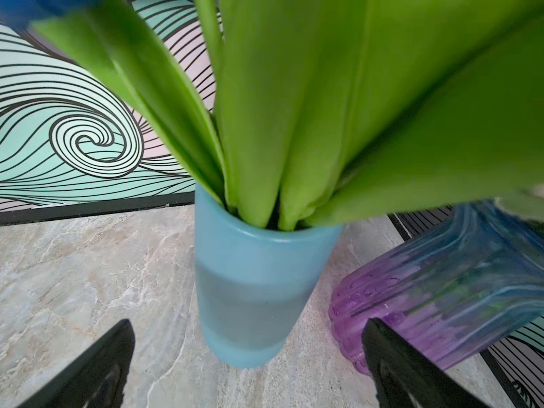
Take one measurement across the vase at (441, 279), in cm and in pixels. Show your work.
Physical size ≈ 8.6 cm
Edges: (420, 235), (477, 351)
Size in the image = √((477 - 420)² + (351 - 235)²) = 129 px
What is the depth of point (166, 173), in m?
0.39
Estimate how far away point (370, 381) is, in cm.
24.5
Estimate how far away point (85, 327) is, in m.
0.26
